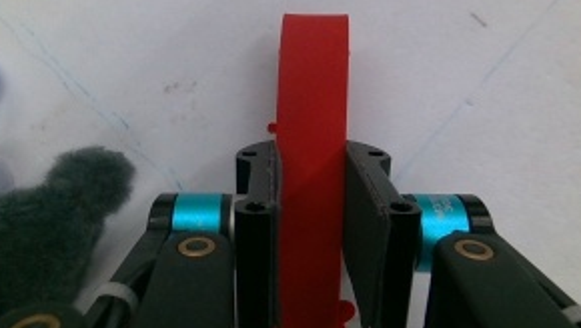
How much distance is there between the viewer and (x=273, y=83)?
119 mm

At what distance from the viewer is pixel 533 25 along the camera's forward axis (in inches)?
4.83

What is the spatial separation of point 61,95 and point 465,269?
110 millimetres

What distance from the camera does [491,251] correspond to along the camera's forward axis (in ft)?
0.235

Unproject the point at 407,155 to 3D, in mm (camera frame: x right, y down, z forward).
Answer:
(31, -2, 118)

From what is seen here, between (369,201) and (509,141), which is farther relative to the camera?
(509,141)

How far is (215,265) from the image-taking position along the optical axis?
0.218 feet

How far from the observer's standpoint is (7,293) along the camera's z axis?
85 millimetres

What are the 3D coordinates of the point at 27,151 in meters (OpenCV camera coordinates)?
(-0.073, -0.004, 0.116)

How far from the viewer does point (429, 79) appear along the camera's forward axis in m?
0.120

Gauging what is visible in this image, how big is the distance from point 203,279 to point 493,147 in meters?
0.089

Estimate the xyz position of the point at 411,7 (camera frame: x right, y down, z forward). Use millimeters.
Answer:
(34, -44, 123)

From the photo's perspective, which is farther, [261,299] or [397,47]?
[397,47]

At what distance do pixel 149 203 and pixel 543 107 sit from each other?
10.9 cm

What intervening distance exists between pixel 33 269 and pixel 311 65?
0.072 m

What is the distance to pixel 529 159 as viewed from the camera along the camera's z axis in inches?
4.66

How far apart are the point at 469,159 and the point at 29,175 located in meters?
0.119

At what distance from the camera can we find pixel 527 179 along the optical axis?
4.64 inches

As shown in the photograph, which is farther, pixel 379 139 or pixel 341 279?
pixel 379 139

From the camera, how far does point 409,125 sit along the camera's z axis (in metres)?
0.119

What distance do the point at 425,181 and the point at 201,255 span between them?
0.230 ft
